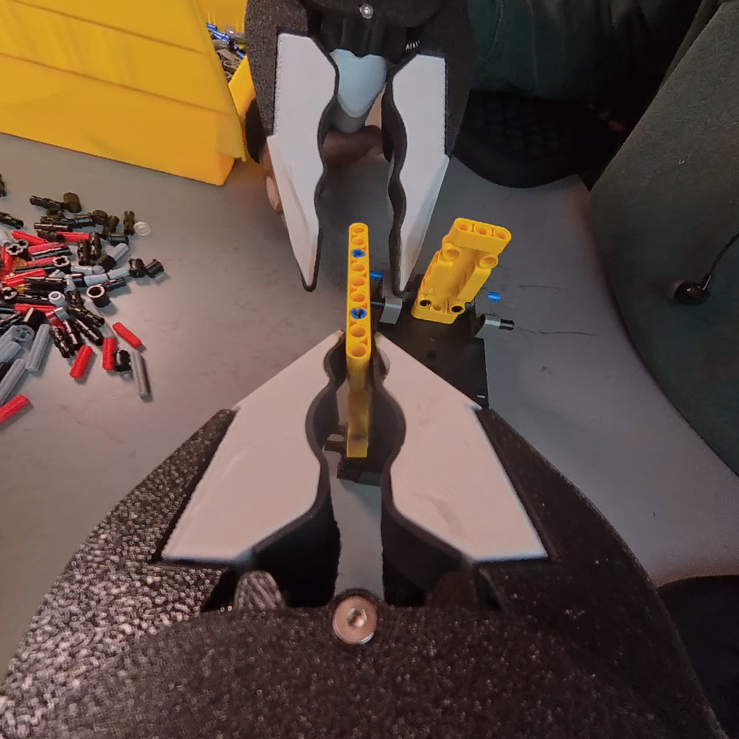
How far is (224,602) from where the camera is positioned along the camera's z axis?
0.191ft

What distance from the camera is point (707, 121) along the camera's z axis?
0.223m

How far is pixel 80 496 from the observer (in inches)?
5.93

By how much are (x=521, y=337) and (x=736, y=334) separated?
105 mm

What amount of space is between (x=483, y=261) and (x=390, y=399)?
86 mm

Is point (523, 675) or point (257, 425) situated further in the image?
point (257, 425)

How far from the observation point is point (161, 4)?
16.3cm

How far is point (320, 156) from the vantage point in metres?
0.167

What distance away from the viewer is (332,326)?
8.44 inches

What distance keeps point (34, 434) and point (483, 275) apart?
0.652ft

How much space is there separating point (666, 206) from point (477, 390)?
180 mm

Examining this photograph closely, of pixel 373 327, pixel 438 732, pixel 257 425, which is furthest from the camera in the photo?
pixel 373 327

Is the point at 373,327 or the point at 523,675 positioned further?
the point at 373,327

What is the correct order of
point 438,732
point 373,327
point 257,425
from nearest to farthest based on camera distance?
point 438,732 < point 257,425 < point 373,327

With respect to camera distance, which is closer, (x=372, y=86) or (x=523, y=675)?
(x=523, y=675)

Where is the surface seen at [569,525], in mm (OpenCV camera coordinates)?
(36, 28, 69)

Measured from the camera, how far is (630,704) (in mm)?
44

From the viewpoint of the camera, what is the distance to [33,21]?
0.175m

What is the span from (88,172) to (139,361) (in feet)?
0.465

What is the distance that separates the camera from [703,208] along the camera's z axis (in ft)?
0.719

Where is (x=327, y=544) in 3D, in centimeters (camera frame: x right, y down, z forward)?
(-1.7, 7.2, 15.5)

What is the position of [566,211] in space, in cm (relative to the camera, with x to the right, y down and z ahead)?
(15.5, -12.4, 30.9)

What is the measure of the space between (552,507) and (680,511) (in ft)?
0.607
